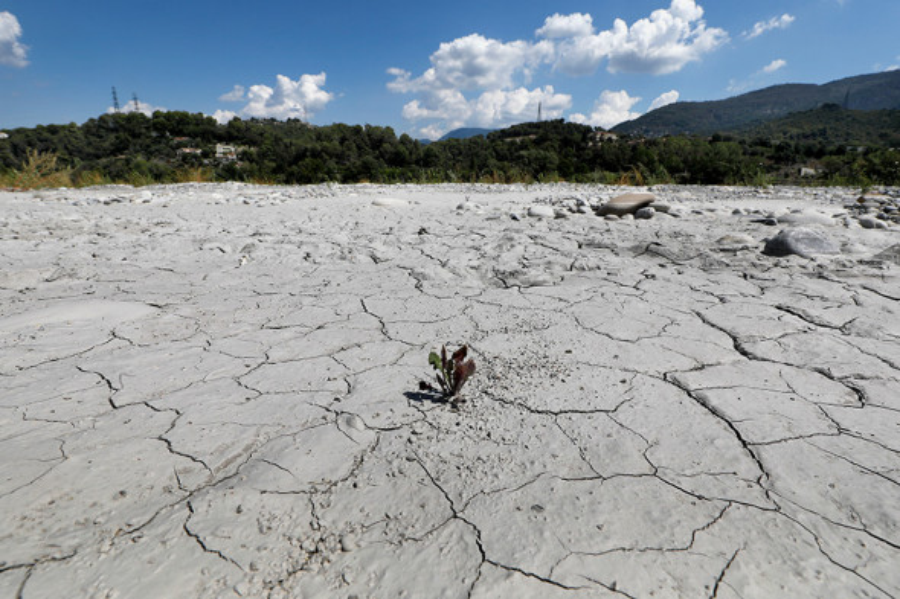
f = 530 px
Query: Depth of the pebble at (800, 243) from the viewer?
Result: approx. 187.2 centimeters
